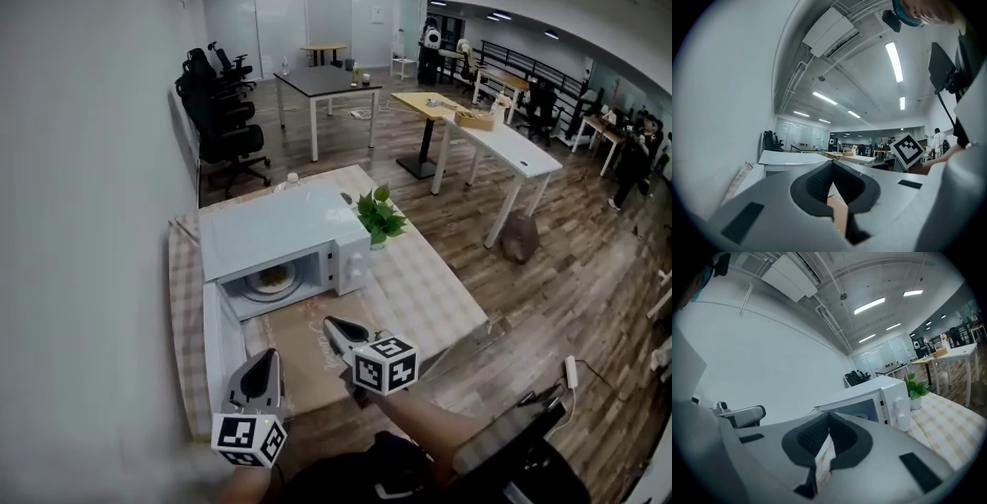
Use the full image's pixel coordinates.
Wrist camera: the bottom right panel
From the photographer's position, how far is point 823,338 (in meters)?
2.18

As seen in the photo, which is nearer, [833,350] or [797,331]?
[797,331]

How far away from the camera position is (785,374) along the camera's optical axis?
2.143 feet

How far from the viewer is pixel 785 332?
2.737 feet

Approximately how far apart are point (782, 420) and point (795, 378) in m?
0.43

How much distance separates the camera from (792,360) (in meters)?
0.79

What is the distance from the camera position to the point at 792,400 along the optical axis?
0.62 m

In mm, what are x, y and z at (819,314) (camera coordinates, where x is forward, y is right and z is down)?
(1487, -244, -1545)

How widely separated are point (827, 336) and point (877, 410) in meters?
3.08

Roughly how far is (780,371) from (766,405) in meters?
0.33

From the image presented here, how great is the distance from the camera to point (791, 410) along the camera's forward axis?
0.56 metres

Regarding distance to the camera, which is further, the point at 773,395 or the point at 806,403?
the point at 806,403

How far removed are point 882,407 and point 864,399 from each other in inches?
3.40

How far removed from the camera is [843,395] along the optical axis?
0.40 metres

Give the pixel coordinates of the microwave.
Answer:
[869,400]

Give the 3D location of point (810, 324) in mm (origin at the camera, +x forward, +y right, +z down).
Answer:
(1684, -508, -1375)

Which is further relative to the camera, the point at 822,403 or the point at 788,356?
the point at 788,356

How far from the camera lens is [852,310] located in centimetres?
251.8
